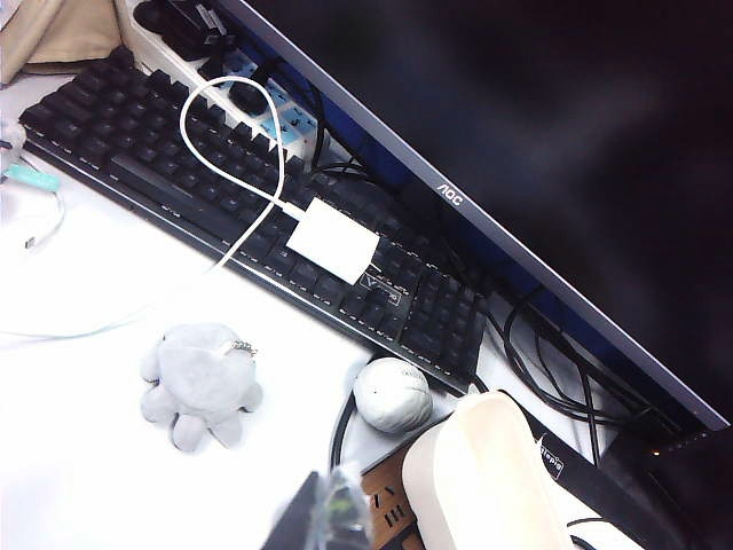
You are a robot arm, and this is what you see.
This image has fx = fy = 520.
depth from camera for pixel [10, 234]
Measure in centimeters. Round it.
37
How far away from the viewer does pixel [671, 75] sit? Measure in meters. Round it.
0.32
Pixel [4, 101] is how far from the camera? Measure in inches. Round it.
17
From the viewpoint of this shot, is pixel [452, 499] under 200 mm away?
no
